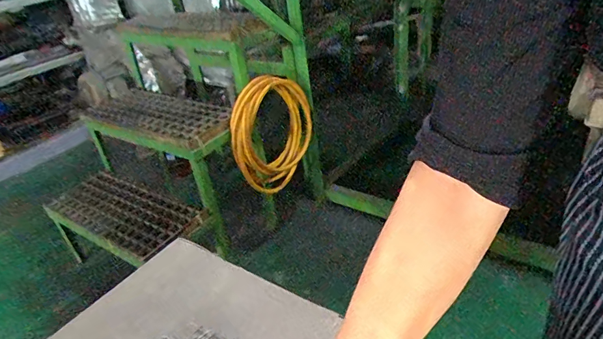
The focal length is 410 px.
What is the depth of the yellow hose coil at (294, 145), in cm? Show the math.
Edges: (270, 75), (270, 194)
Actual span ~ 40.2 cm
Apparent span = 194 - 75 = 119 px
Depth = focal length * actual span / apparent span = 410 * 40.2 / 119 = 138.5 cm
